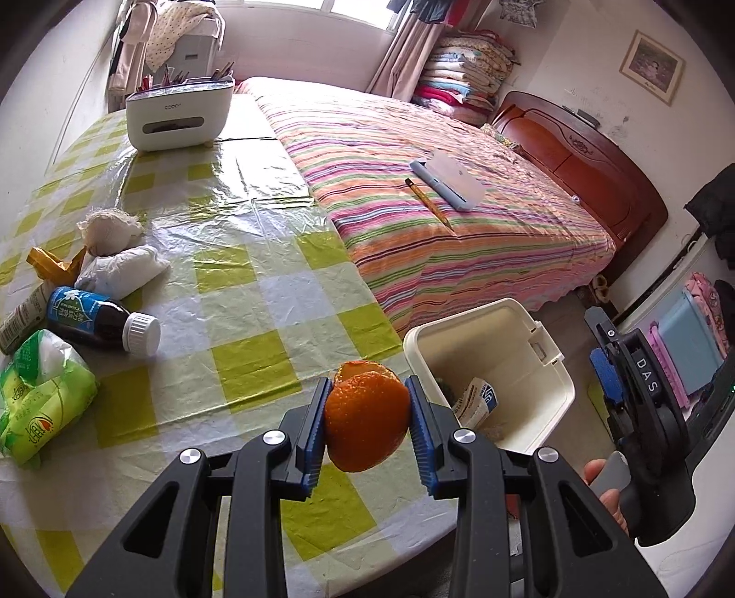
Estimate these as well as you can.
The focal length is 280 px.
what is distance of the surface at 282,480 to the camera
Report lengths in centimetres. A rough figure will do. about 6 cm
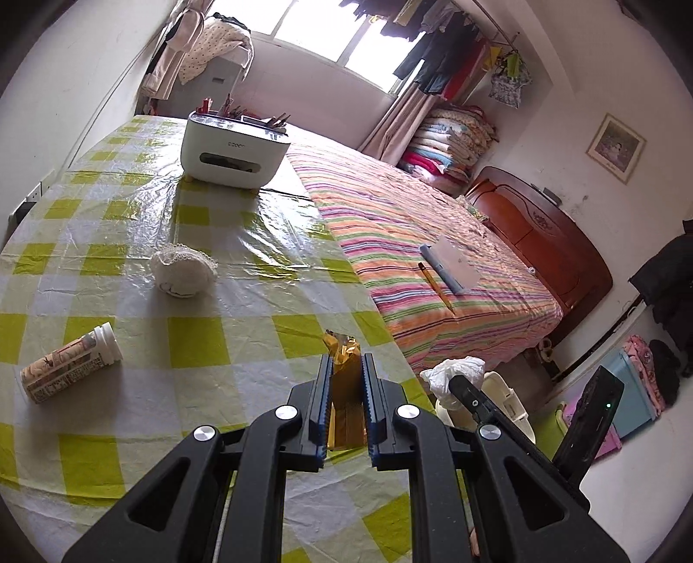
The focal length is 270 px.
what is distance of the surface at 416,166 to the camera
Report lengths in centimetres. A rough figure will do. about 251 cm
